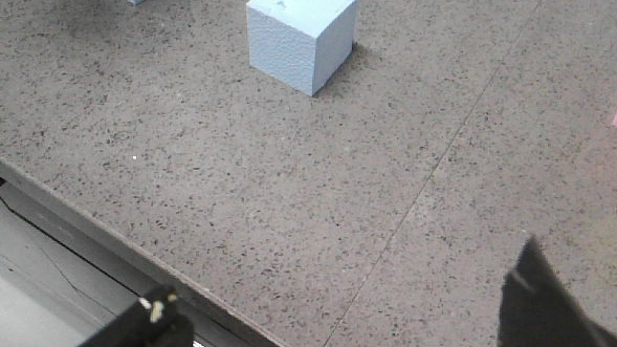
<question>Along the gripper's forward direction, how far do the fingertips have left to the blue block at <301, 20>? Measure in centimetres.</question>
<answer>27.9 centimetres</answer>
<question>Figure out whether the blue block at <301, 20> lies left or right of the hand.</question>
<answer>left</answer>
